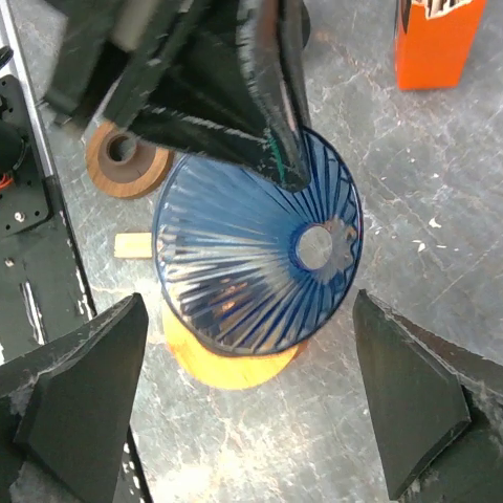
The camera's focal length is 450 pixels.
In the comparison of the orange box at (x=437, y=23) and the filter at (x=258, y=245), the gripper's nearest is the filter.
